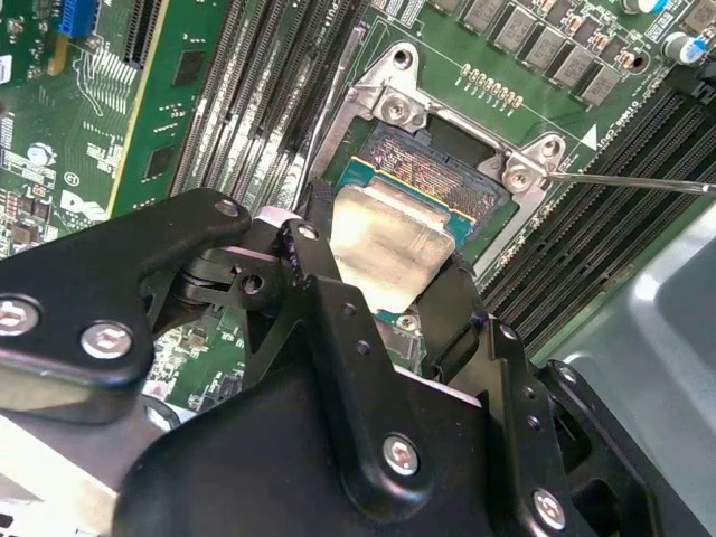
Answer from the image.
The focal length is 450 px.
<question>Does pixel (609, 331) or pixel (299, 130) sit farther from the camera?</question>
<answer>The more distant is pixel (609, 331).</answer>
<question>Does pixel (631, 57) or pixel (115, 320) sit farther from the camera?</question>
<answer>The more distant is pixel (631, 57).</answer>
